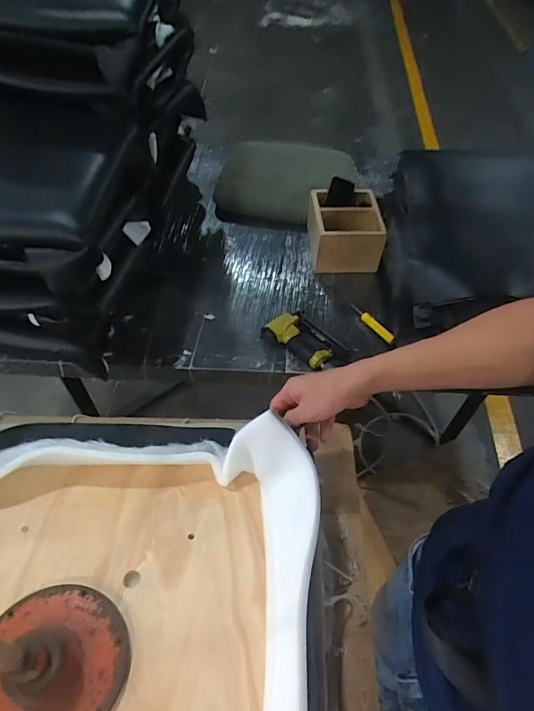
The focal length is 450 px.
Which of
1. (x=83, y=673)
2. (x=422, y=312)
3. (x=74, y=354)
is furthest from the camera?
(x=74, y=354)

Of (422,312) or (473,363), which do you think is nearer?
(473,363)

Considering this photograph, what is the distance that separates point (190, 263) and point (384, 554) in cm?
103.1

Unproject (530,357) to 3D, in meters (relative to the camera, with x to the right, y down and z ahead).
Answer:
(0.256, 0.002, 0.424)

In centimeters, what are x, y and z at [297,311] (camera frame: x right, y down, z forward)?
(8.4, -11.6, 122.0)

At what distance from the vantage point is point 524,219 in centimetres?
115.0

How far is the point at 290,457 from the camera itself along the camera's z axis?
1.690 ft

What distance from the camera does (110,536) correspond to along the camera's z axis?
20.83 inches

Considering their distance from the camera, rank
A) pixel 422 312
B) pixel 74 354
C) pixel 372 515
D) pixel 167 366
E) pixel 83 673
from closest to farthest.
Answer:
pixel 83 673 → pixel 422 312 → pixel 74 354 → pixel 167 366 → pixel 372 515

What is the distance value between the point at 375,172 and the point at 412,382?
1457 mm

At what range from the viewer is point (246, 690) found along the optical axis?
0.426 metres

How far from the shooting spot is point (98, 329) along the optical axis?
1002 mm

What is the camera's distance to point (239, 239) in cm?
141.1

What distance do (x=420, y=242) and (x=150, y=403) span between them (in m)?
1.406

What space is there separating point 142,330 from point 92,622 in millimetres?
830

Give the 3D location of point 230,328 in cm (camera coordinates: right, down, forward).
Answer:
(-9.5, -6.9, 121.2)

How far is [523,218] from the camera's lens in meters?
1.154

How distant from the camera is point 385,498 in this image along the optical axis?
1419 millimetres

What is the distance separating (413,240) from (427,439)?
3.701 ft

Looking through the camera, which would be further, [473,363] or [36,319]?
[36,319]

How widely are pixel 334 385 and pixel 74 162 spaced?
768 millimetres

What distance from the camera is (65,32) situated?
1.124m
